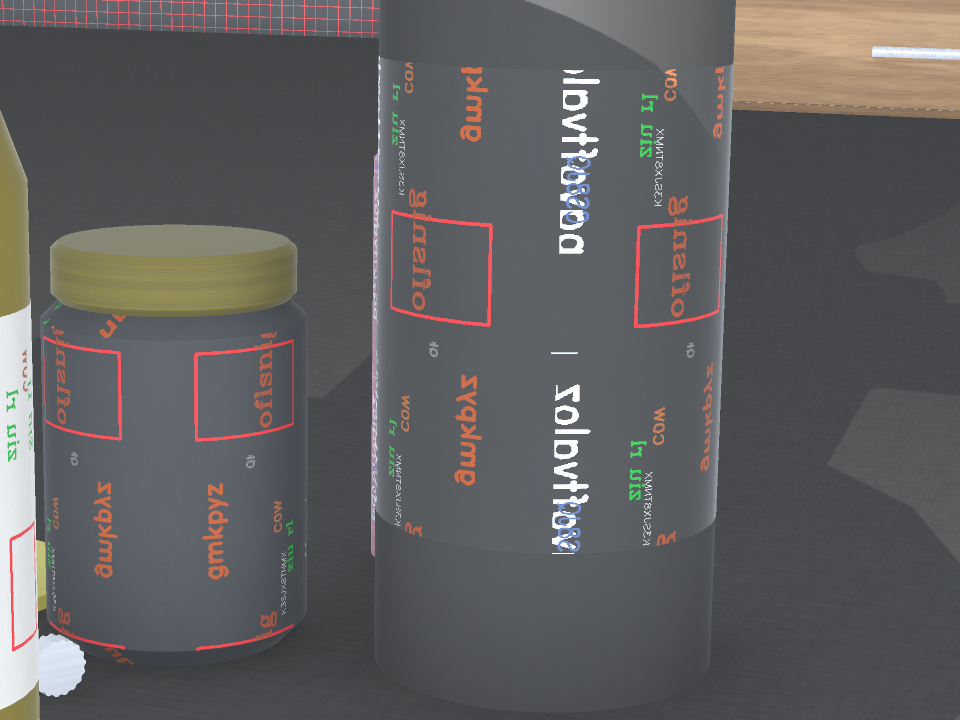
Input: From where this photo was taken, how far away is the surface at (453, 380)? A rough figure will do.
Output: 52 centimetres
Input: Out of the surface at (362, 197) and the surface at (264, 502), which one is the farther away?
Output: The surface at (362, 197)
Input: How far away from the viewer does the jar located at (174, 443) sit? A rough figure will do.
Output: 54 centimetres
Input: What's the camera's distance to the bolt located at (59, 665)? A rough figure will do.
Output: 54 centimetres
Input: Camera distance of the surface at (211, 488)? A rough figure will do.
Output: 55 centimetres
Input: Where along the depth axis is the surface at (608, 103), counting from the camera? A rough figure will do.
Output: 51 centimetres
Input: Quick one: depth of the surface at (194, 312)? A rough figure will do.
Output: 54 centimetres
Input: What's the camera's distance to the surface at (248, 439)? A rough figure will do.
Output: 55 centimetres
